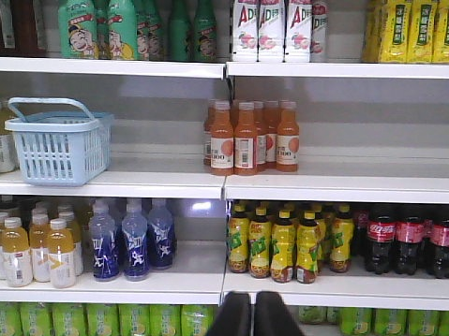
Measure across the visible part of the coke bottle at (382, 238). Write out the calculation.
Physical size ≈ 7.0 cm
Opposite edges: (367, 237), (392, 240)
Apparent size = sqrt((392 - 367)^2 + (240 - 237)^2) = 25 px
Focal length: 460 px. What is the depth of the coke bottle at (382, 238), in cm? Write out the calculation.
Depth = focal length * physical size / apparent size = 460 * 7.0 / 25 = 128.8 cm
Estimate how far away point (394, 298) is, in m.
1.242
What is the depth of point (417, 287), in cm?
129.6
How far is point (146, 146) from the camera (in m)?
1.472
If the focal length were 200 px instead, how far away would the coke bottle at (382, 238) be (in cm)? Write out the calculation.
Depth = focal length * physical size / apparent size = 200 * 7.0 / 25 = 56.0 cm
